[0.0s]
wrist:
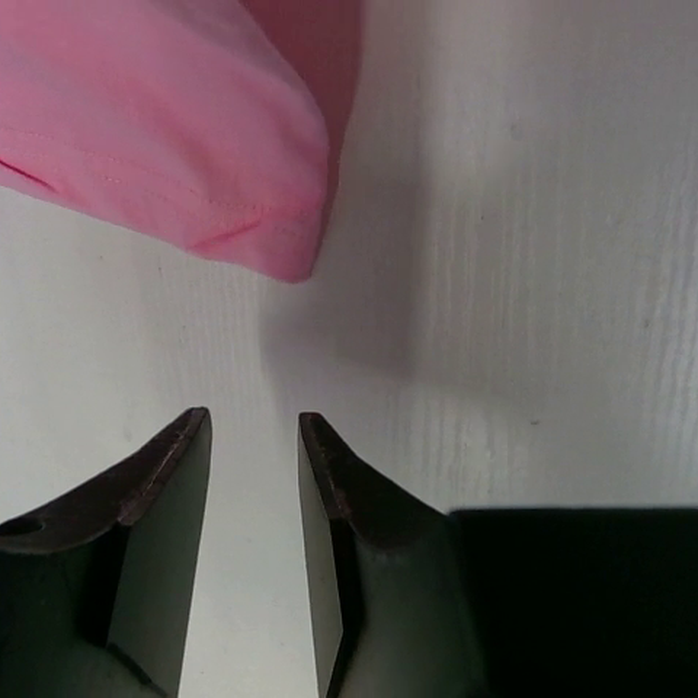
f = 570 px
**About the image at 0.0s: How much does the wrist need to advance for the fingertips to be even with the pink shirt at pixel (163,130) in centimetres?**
6.2cm.

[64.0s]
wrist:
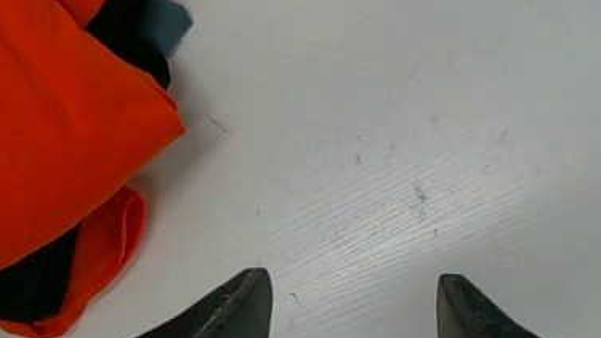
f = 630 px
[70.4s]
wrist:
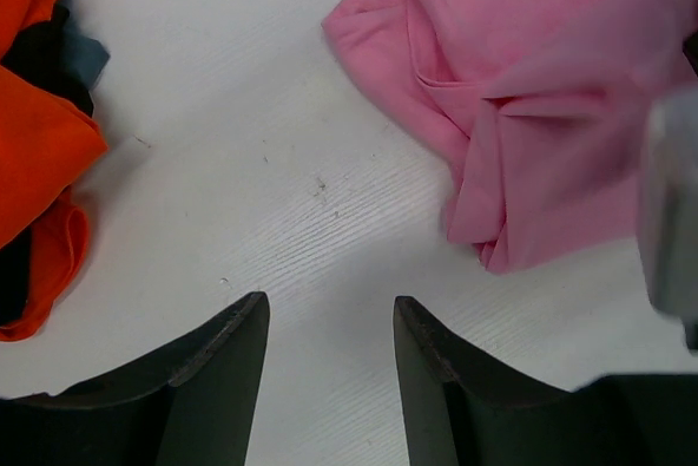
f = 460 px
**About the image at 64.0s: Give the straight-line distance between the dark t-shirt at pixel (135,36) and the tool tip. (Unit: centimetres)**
27.5cm.

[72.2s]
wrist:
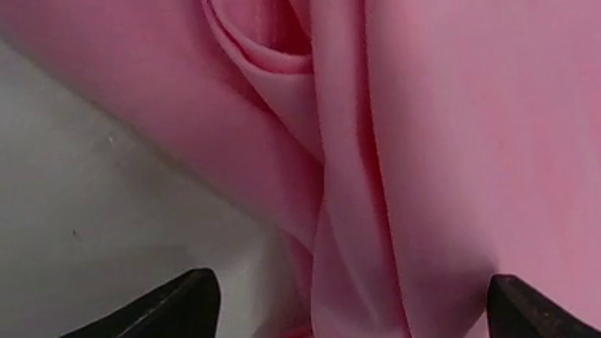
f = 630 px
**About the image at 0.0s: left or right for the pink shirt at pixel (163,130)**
Left.

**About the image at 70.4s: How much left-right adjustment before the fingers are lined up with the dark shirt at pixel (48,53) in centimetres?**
Left by 18.8cm.

